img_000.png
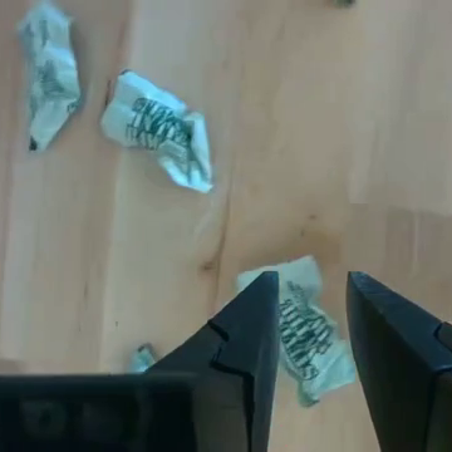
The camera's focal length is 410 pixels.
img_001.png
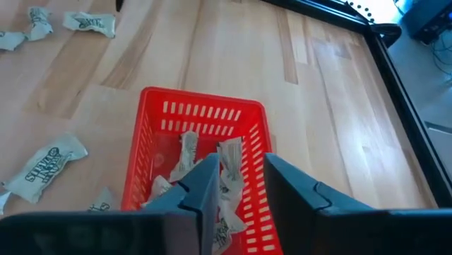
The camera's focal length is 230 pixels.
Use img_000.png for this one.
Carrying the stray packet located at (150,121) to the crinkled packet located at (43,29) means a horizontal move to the left in the frame.
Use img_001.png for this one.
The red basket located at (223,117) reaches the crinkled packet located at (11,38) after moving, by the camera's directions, 8.7in left, 3.3in up and 0.4in forward.
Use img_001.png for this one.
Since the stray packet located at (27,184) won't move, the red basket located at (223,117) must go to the left in the image to meet it.
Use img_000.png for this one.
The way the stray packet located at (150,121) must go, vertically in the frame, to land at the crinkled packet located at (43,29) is up.
